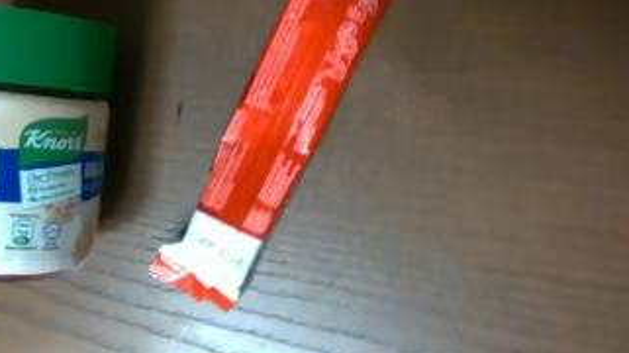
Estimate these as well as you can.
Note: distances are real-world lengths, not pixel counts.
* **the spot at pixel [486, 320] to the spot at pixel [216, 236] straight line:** 9.4 cm.
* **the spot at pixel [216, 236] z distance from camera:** 21.7 cm.
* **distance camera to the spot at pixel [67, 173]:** 18.9 cm.
